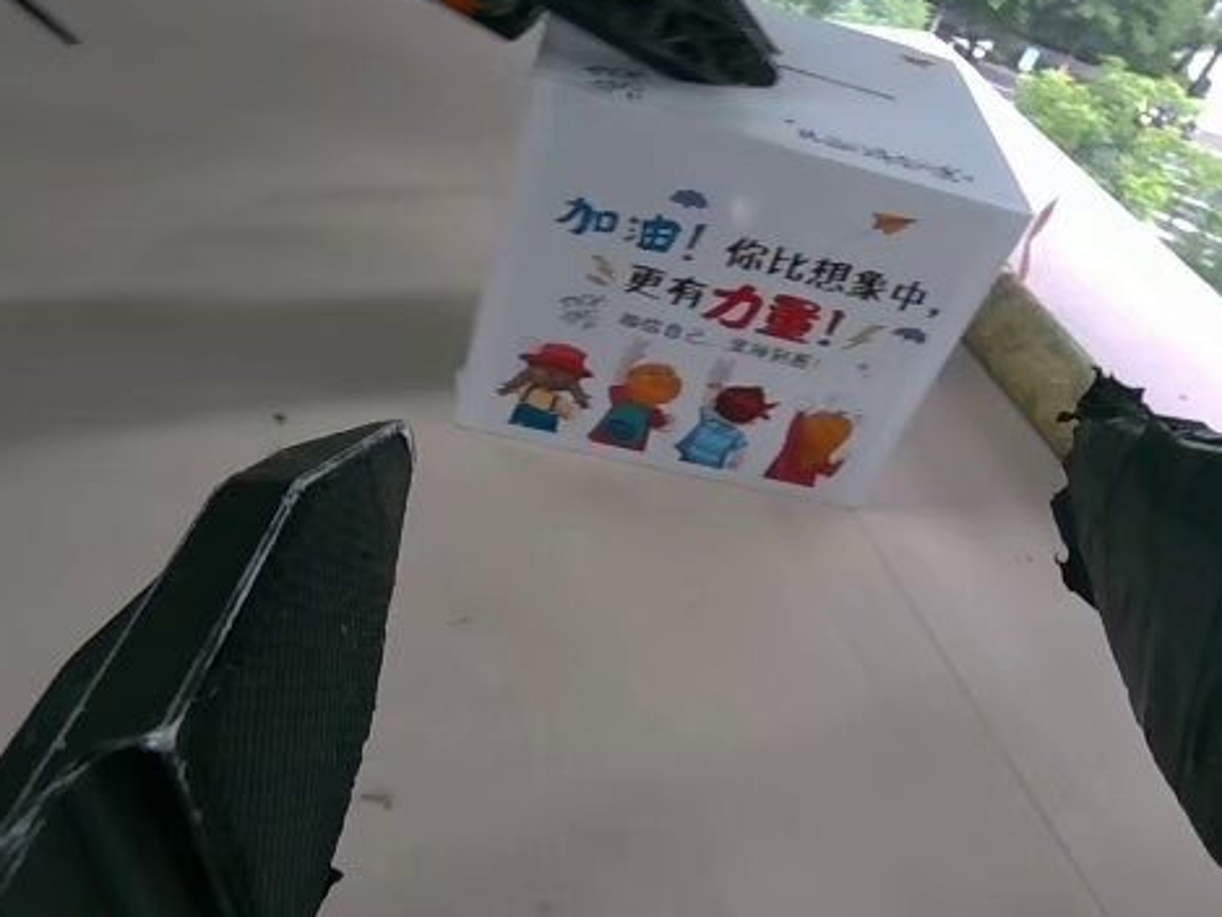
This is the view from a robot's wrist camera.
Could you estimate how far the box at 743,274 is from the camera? 34.6 cm
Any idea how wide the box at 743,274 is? 15.7 cm
